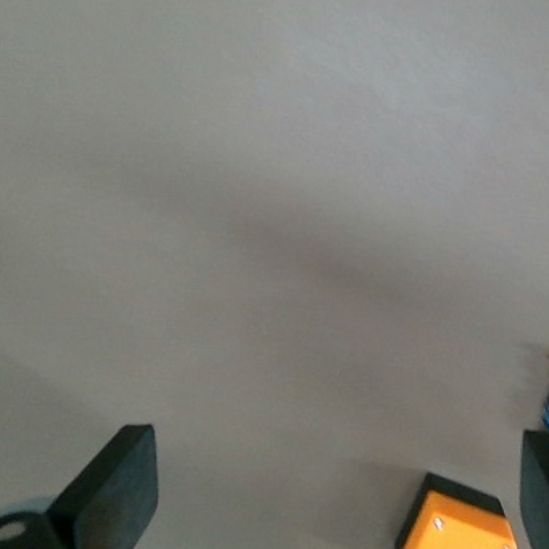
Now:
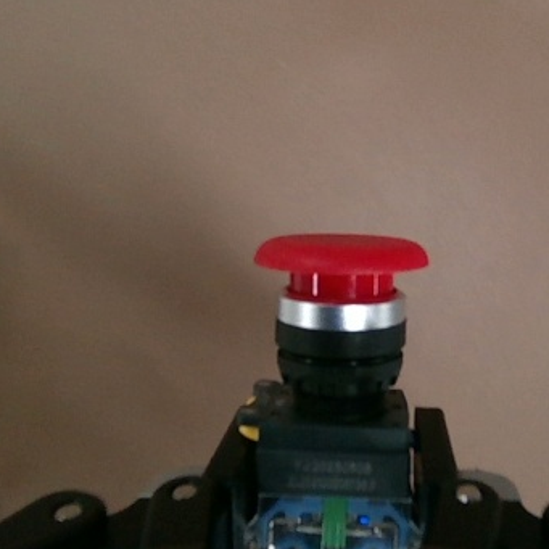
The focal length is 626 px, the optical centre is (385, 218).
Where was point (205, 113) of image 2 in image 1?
out of view
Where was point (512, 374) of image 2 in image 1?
[269, 85]
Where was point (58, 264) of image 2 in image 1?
out of view
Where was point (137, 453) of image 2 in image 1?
[0, 233]
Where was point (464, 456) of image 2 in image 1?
[252, 163]
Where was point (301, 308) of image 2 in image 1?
moved
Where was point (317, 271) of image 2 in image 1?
moved
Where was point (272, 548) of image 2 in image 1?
moved
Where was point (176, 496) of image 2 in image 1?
on the gripper
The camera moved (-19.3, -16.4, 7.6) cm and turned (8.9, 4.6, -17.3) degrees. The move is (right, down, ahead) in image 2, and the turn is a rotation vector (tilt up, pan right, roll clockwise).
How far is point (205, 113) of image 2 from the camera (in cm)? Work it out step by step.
Same point in image 1: out of view, so can't triangulate
Estimated depth ≈ 40.6 cm
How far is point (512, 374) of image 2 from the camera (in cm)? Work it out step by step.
Same point in image 1: (269, 85)
Lens distortion: small
Without the rotation = (269, 85) rotated by (-8.9, -4.6, 17.3) degrees = (251, 146)
Shift in x = 251 − 512 = -261 px
Pixels from centre = 251 − 385 = -134 px
Depth = (focal length × move right − pixels from centre × move ahead) / shift = (626 × (-19.3) − (-134) × 7.6) / (-261) = (-12081.8 − (-1018.4)) / (-261) = -11063.4 / (-261) = 42.4 cm
